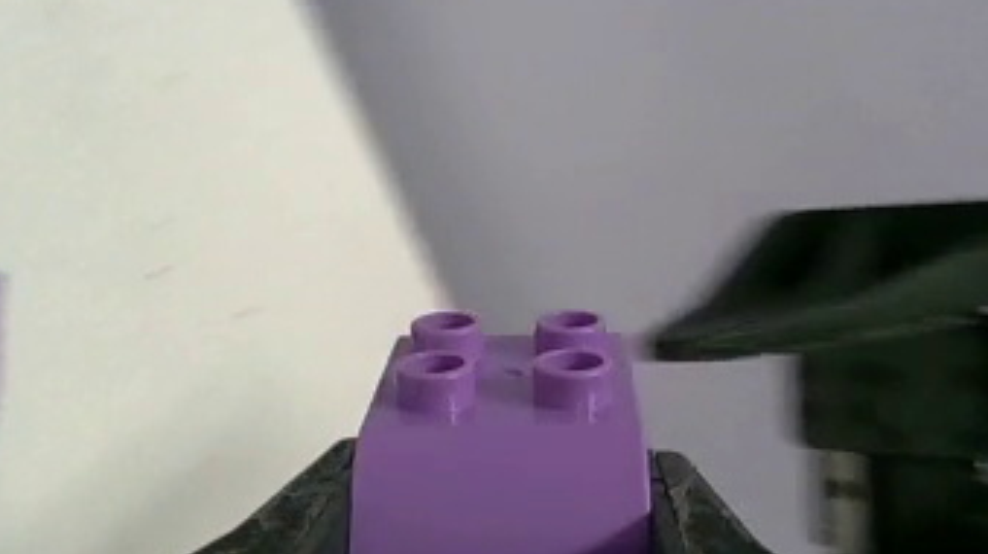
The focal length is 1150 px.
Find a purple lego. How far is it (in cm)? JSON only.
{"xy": [499, 537], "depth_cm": 12.0}
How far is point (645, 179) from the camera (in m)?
0.656
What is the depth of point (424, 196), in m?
0.692
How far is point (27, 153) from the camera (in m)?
0.417
